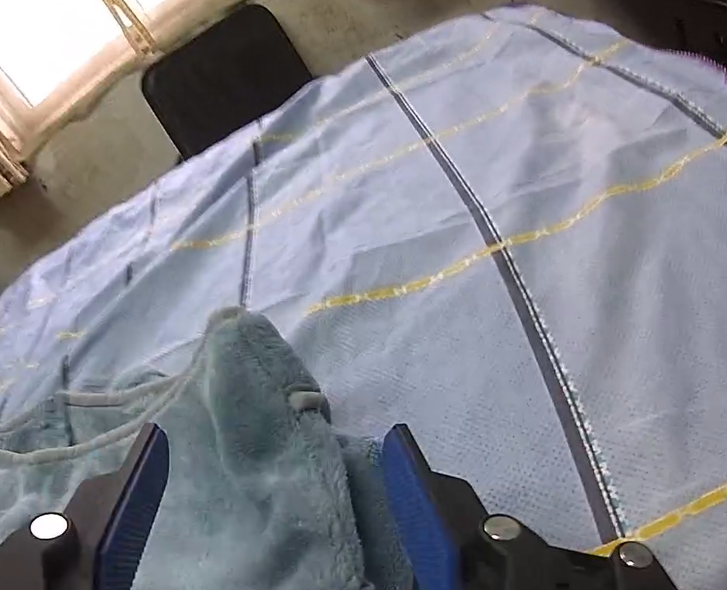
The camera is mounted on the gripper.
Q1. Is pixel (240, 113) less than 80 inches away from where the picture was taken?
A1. Yep

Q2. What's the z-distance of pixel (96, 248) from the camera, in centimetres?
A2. About 55.0 centimetres from the camera.

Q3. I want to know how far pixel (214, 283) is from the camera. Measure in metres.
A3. Pixel (214, 283) sits about 0.348 metres away.

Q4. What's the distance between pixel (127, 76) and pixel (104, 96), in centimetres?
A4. Close to 9.8 centimetres.

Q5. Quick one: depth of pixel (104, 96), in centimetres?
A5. It's roughly 115.0 centimetres from the lens.

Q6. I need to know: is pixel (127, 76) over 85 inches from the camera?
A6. Nope

